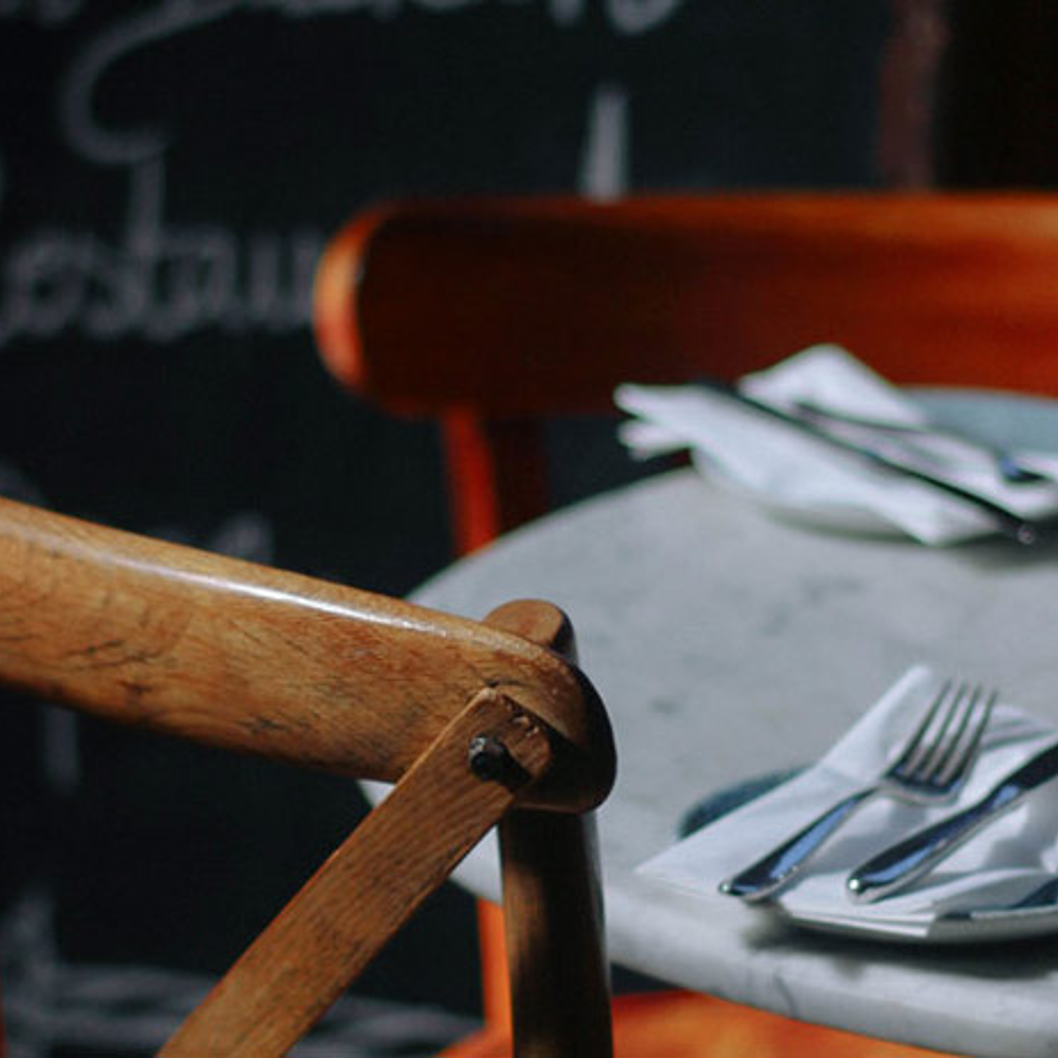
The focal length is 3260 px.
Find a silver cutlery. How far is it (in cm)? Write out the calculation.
Position in the image: (883, 458)
Edge pixels: (704, 380), (1034, 531)
Size in pixels = sqrt((1034 - 704)^2 + (531 - 380)^2) = 363 px
Actual size ≈ 12.9 cm
Depth = focal length * actual size / size in pixels = 3260 * 12.9 / 363 = 115.9 cm
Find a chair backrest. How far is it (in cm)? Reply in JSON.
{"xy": [807, 286], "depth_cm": 149.0}
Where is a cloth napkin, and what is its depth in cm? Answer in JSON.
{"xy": [885, 821], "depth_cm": 92.5}
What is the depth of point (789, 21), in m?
1.900
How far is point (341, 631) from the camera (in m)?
0.748
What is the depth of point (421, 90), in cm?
196.8
